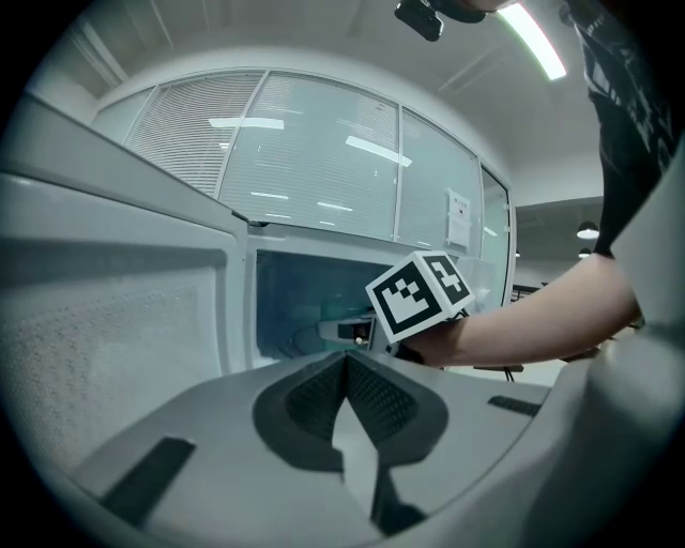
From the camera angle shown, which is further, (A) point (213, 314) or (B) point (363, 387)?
(A) point (213, 314)

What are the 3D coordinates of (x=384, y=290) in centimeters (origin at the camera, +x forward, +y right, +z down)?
(15.5, 4.0, 1.7)

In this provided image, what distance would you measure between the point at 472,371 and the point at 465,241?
1321 mm

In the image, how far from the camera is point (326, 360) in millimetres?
93

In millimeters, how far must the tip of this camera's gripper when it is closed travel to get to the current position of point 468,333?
116

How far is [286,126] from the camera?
74.5 centimetres

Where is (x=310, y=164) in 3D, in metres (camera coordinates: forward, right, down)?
(0.810, -0.187, -0.623)

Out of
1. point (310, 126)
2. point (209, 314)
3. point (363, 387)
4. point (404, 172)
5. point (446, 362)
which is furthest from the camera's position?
point (404, 172)

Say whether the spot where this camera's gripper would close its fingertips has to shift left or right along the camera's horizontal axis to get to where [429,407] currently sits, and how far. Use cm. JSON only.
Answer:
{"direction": "right", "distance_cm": 2.5}

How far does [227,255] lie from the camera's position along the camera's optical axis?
0.126 meters

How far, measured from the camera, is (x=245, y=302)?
17.4 cm

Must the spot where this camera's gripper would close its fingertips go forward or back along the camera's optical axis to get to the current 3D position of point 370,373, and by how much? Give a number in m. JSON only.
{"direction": "back", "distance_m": 0.028}

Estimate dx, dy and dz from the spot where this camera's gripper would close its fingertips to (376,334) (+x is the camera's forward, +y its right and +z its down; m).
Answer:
(0.050, 0.026, 0.010)

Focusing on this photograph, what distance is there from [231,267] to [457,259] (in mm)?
333

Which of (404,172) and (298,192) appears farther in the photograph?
(404,172)

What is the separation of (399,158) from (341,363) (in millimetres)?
1293

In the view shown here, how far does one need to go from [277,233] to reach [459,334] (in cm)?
22.6

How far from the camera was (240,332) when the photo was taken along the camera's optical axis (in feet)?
0.523

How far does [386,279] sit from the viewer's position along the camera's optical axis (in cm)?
15.4

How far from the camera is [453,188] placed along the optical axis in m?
1.143

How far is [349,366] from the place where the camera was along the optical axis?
0.099 m

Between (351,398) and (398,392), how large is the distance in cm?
4.7

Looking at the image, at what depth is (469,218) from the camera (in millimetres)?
1227

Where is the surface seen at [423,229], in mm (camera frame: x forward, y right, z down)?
(1070, 570, -314)

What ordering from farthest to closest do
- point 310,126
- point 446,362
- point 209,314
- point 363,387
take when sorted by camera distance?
1. point 310,126
2. point 446,362
3. point 209,314
4. point 363,387

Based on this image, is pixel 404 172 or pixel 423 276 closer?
pixel 423 276

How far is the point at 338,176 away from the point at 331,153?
0.156 m
